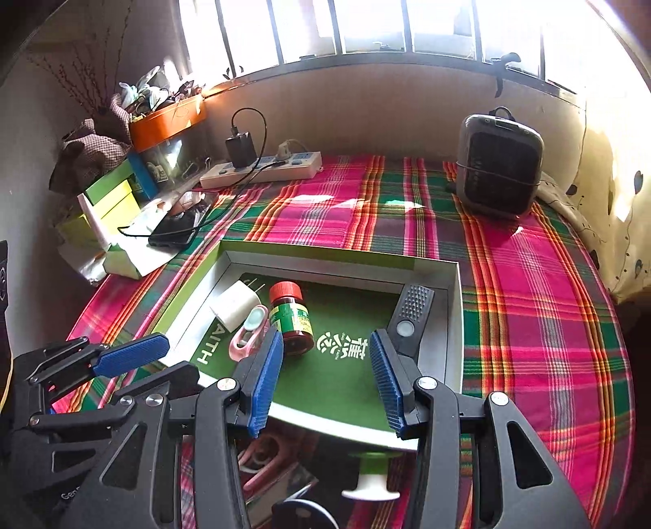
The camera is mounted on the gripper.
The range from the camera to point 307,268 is 244 millimeters.
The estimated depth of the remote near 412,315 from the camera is 174 millimeters.
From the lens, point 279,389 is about 172 millimeters away.
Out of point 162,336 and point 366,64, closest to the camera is point 162,336.
